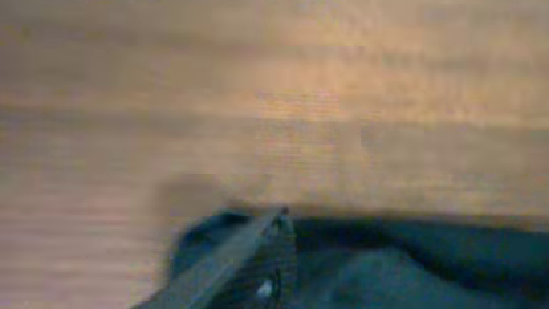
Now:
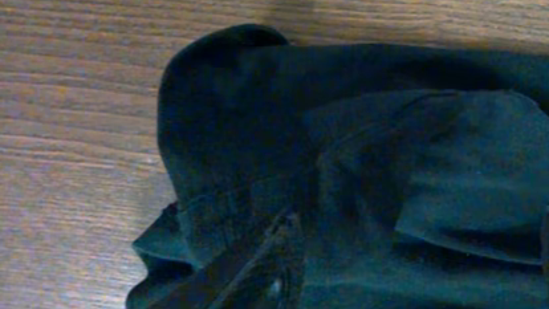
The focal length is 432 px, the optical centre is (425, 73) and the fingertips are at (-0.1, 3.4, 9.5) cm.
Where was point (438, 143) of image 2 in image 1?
[347, 287]
